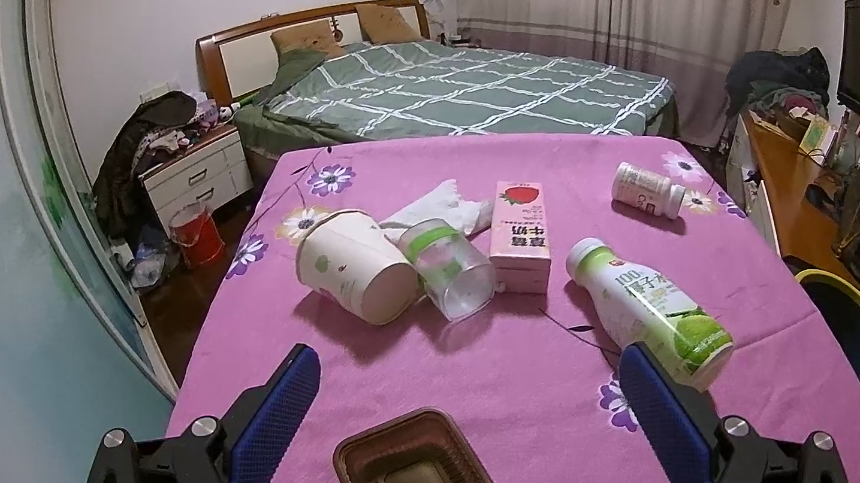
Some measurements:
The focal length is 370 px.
The paper cup measures 6.6 cm across.
The paper cup lies at roughly 26.1 cm from the camera.
Between the nightstand near 210,173 and the brown tray, the one that comes first in depth is the brown tray.
Straight-line distance, the nightstand near 210,173 to the brown tray near 413,478: 192.8 cm.
